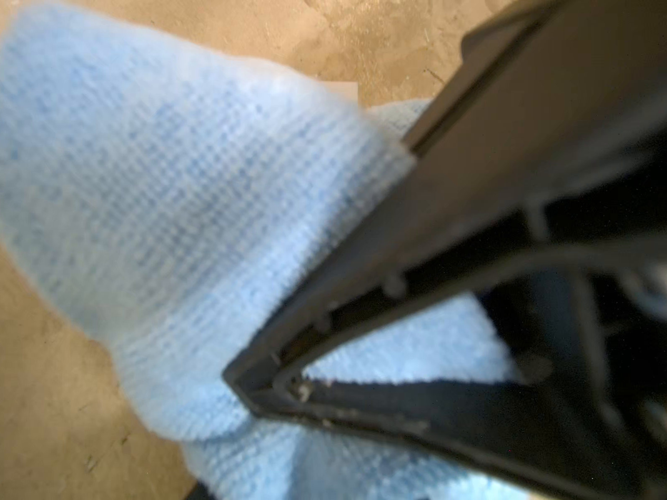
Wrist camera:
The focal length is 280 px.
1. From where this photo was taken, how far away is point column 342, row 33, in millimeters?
151 millimeters
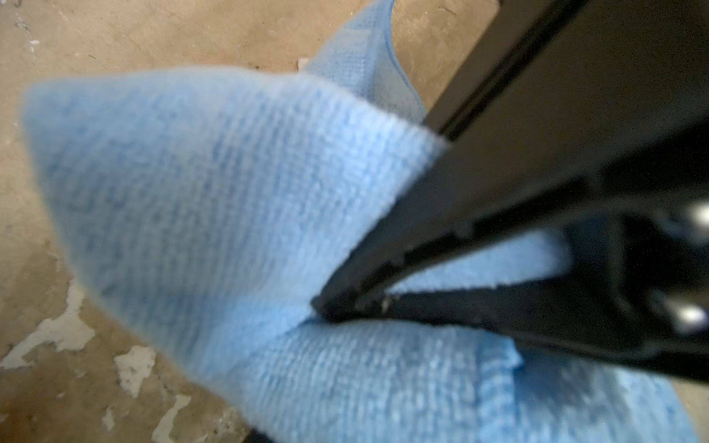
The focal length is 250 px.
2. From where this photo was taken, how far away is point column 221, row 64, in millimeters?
134 millimeters
